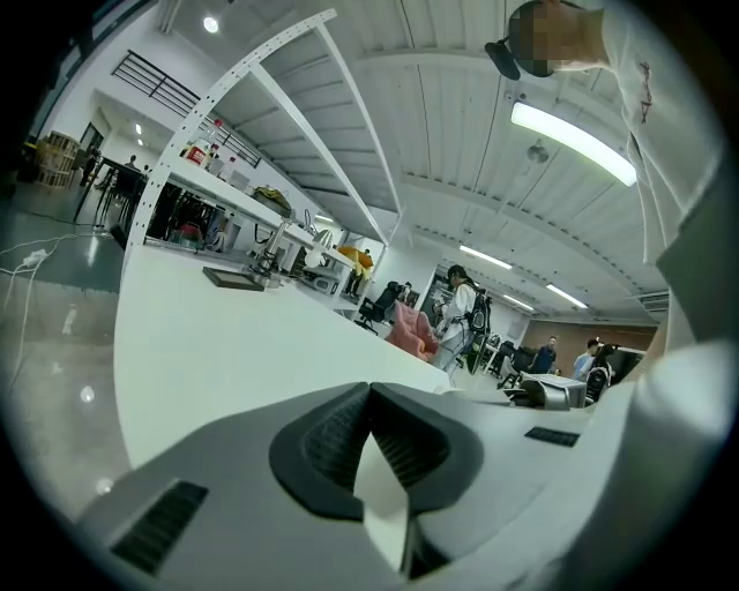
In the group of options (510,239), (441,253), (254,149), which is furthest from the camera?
(441,253)

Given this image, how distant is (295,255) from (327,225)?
6.323 ft

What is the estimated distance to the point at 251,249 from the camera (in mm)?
3969

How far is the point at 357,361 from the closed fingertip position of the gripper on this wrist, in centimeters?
25.2

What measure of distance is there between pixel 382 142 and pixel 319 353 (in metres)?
2.625

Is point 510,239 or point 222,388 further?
point 510,239

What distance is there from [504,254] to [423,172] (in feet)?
8.947

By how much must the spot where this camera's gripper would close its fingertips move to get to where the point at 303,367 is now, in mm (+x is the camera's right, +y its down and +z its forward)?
(-107, 58, 134)

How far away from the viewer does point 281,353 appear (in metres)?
0.249

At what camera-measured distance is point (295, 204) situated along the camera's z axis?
3.757 metres

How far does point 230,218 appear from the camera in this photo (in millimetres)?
3497

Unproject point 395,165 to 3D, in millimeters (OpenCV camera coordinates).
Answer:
(404, -1951, 2274)

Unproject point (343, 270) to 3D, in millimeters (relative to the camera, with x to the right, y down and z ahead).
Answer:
(-320, -303, 2189)

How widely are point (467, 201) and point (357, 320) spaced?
110.58 inches

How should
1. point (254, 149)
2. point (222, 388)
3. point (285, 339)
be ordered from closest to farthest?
point (222, 388), point (285, 339), point (254, 149)

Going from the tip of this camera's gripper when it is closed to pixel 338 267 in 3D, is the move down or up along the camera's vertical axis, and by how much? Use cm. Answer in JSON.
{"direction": "up", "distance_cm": 40.0}

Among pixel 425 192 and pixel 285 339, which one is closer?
pixel 285 339

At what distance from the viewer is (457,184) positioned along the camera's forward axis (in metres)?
2.207

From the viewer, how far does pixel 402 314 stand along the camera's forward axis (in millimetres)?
2135

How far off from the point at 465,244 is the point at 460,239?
0.636 feet

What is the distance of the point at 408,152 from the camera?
80.62 inches

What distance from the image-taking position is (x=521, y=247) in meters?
2.789

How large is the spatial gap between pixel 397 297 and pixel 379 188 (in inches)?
84.69

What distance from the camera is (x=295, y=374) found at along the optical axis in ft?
0.717

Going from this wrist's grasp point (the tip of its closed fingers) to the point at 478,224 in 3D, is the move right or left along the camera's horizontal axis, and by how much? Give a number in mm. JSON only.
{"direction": "right", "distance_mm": 2115}

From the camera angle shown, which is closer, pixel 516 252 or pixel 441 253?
pixel 516 252

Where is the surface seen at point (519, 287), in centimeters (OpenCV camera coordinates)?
(414.1, -17.9, 394.8)
